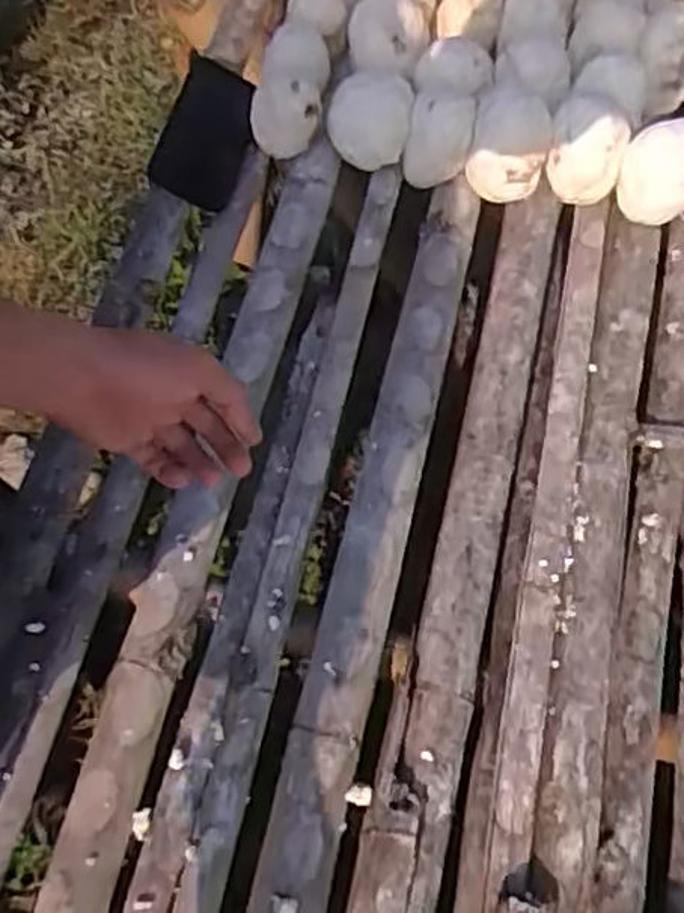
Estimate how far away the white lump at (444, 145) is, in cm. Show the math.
Edge pixels: (449, 92), (428, 188)
True span parallel to the image plane ≈ 9.9 cm
Apparent span = √((449 - 428)² + (188 - 92)²) = 98 px
Focal length ≈ 890 px
Distance = focal length × true span / apparent span = 890 × 9.9 / 98 = 89.9 cm
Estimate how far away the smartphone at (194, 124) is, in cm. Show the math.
Edge pixels: (235, 71), (181, 200)
True span parallel to the image plane ≈ 14.3 cm
Apparent span = √((235 - 181)² + (200 - 71)²) = 140 px
Distance = focal length × true span / apparent span = 890 × 14.3 / 140 = 90.9 cm
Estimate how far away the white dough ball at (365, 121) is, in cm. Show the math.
Edge pixels: (370, 71), (370, 172)
True span parallel to the image plane ≈ 10.1 cm
Apparent span = 172 - 71 = 101 px
Distance = focal length × true span / apparent span = 890 × 10.1 / 101 = 89.0 cm
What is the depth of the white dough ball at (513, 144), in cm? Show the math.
Edge pixels: (522, 88), (494, 203)
True span parallel to the image plane ≈ 11.9 cm
Apparent span = √((522 - 494)² + (203 - 88)²) = 118 px
Distance = focal length × true span / apparent span = 890 × 11.9 / 118 = 89.8 cm
